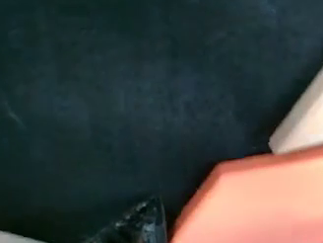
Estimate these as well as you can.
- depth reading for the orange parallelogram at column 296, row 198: 11.2 cm
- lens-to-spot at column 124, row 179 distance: 11.7 cm
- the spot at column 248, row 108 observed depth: 10.8 cm
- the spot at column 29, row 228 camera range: 12.4 cm
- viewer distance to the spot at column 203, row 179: 11.6 cm
